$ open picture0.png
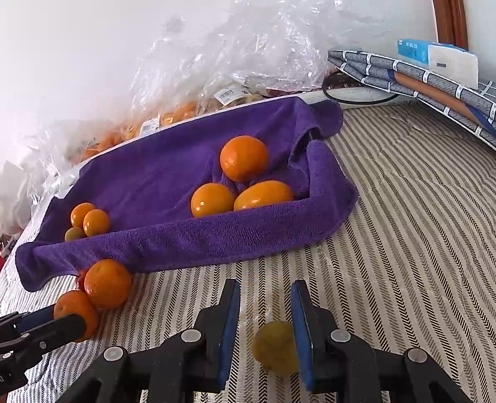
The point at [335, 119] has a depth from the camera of 11 in.
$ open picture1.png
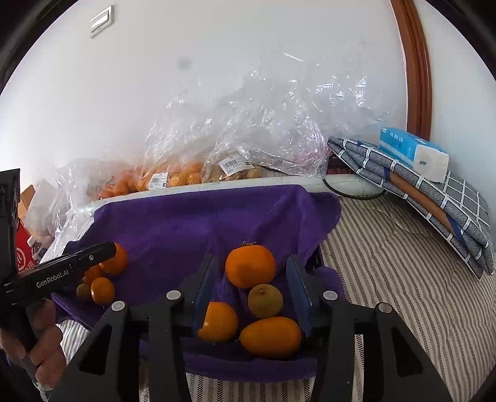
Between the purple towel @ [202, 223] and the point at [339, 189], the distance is 8 in.
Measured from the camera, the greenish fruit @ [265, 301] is 5 in away.
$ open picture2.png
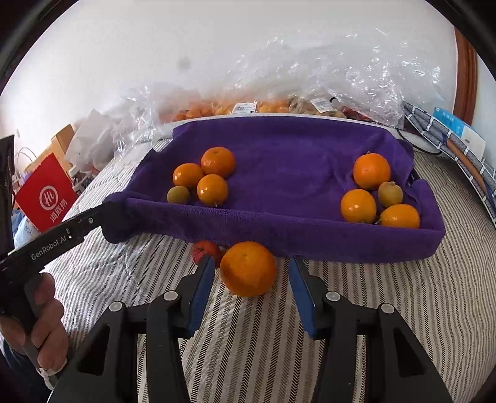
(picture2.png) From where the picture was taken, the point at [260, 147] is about 11 in away.
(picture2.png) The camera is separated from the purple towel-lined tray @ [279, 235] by 5 in.
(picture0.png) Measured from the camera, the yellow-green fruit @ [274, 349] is 4 in away.
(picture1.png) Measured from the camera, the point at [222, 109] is 13 in away.
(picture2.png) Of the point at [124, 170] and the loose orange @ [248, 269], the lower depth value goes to the loose orange @ [248, 269].
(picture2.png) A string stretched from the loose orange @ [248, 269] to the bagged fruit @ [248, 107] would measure 13 in.
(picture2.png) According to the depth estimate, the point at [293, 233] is 5 in from the camera.
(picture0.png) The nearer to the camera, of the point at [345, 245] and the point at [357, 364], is the point at [357, 364].
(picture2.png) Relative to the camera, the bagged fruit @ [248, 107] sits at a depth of 14 in.
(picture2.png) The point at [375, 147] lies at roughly 9 in from the camera.
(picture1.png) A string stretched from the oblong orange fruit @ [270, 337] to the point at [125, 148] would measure 20 in.
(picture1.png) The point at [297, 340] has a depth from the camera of 4 in.
